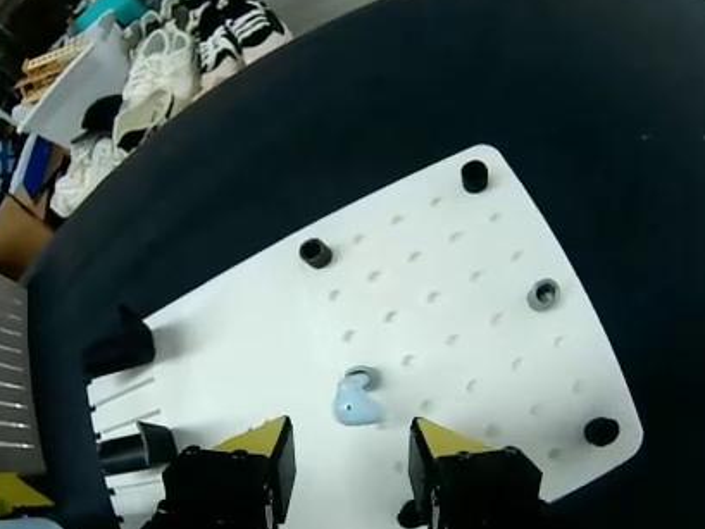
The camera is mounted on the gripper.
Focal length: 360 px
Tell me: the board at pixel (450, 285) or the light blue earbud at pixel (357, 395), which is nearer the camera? the light blue earbud
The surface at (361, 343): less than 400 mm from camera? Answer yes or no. yes
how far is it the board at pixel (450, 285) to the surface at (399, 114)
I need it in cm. 10.7 cm
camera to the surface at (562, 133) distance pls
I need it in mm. 160 mm
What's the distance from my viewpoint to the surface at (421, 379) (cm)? 13.8 cm
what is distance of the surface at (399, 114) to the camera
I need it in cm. 19.5 cm
